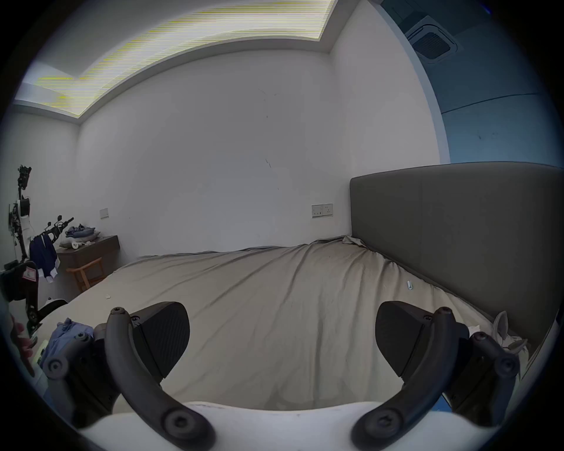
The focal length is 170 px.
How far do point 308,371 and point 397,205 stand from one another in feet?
2.72

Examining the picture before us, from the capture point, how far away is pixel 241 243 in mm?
1303

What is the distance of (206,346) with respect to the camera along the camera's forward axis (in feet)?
1.25

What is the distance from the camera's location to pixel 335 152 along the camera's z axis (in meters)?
1.23

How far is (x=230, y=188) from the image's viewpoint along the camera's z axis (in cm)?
121.5

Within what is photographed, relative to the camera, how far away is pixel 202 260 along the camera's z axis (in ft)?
3.62

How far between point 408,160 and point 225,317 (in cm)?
113.0

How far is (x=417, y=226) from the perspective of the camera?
0.60 m

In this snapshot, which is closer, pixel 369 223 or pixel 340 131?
pixel 369 223

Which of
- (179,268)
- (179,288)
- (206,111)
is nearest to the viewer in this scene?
(179,288)

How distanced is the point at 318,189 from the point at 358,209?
349 millimetres

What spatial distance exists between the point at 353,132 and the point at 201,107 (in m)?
1.26

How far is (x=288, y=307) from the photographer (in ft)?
1.89

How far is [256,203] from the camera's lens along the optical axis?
1.26 metres

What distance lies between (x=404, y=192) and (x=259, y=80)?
1372 millimetres

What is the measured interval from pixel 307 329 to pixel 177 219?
49.97 inches

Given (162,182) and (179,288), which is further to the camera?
(162,182)

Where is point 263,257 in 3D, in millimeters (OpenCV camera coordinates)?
(-121, 213, 1105)

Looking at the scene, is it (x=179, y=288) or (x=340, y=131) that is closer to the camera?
(x=179, y=288)

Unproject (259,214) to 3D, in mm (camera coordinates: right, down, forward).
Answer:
(-170, -88, 1274)

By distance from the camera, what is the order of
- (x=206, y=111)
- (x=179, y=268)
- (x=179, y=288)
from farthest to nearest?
(x=206, y=111)
(x=179, y=268)
(x=179, y=288)

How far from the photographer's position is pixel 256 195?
1.24 meters

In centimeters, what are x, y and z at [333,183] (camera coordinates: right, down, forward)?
(41.5, -34.2, 127.6)
